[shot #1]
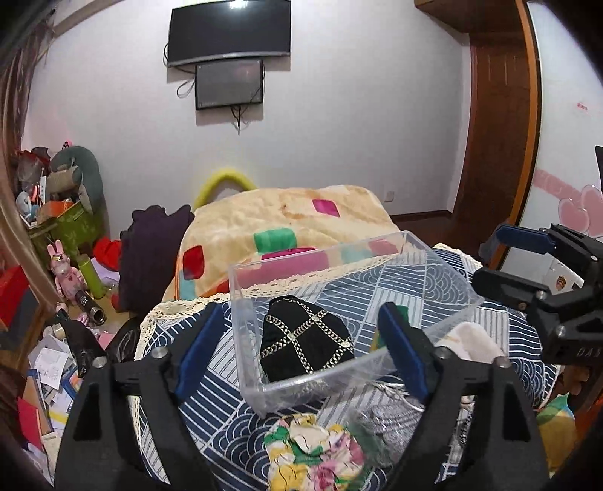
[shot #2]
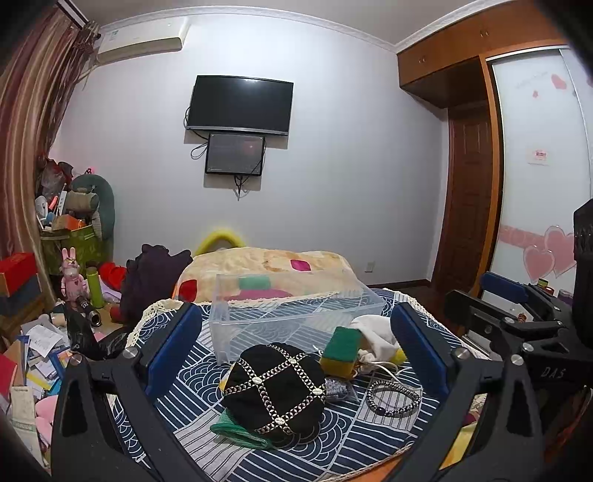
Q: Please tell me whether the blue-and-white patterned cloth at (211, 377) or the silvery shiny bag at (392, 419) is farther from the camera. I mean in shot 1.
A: blue-and-white patterned cloth
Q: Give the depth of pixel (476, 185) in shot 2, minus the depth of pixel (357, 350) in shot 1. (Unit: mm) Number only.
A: 1389
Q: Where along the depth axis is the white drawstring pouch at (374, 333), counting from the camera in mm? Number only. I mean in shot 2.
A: 252
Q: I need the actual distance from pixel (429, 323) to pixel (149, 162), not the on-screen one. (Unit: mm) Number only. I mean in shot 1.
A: 1576
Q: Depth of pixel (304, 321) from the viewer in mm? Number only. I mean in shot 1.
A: 235
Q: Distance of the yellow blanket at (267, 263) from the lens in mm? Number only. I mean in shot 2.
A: 875
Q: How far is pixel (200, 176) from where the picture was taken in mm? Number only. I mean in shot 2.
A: 1465
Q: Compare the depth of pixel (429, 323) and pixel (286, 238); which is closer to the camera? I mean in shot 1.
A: pixel (429, 323)
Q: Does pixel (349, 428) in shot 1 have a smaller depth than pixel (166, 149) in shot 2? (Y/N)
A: Y
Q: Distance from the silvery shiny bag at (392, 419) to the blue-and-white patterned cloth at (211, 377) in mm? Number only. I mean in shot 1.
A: 189
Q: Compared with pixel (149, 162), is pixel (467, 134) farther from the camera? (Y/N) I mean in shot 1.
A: Y
